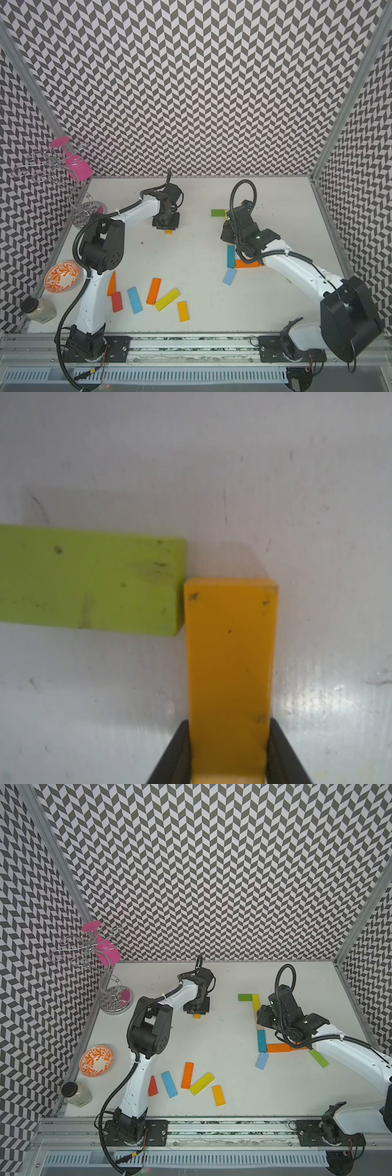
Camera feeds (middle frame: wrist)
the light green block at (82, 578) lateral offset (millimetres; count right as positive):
-41
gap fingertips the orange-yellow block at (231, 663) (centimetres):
4
